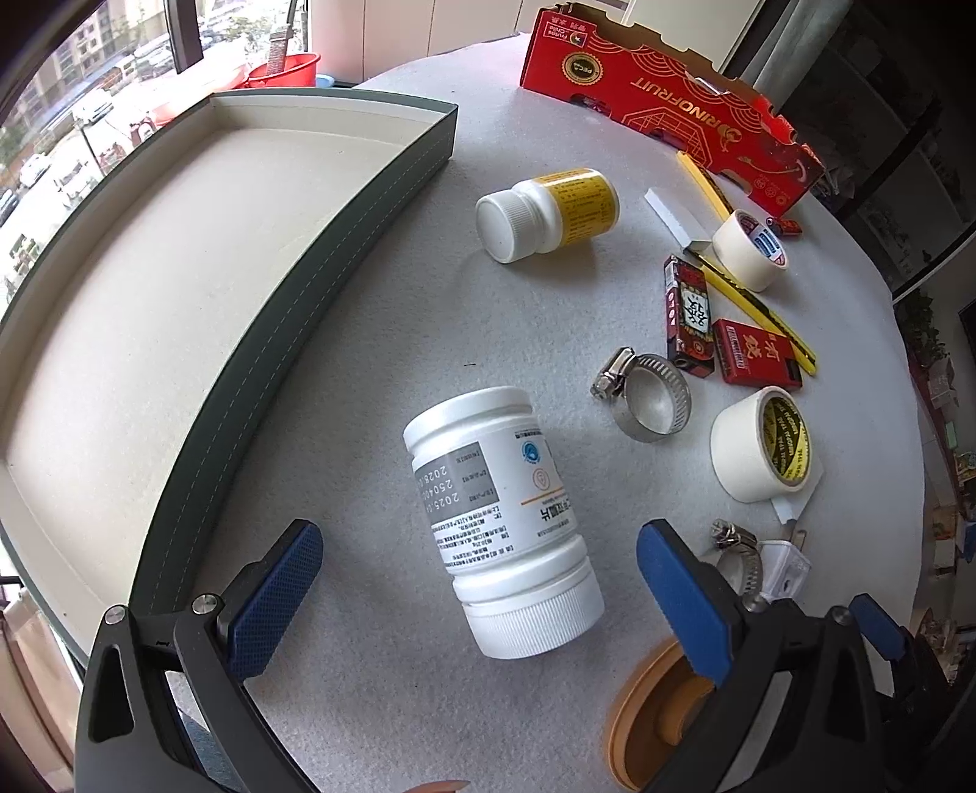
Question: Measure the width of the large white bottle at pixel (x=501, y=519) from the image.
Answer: Something like 3.7 centimeters.

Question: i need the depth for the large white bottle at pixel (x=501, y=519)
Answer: The large white bottle at pixel (x=501, y=519) sits about 8.7 centimeters away.

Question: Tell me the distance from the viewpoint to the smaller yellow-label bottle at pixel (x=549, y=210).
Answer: Estimated at 13.5 centimeters.

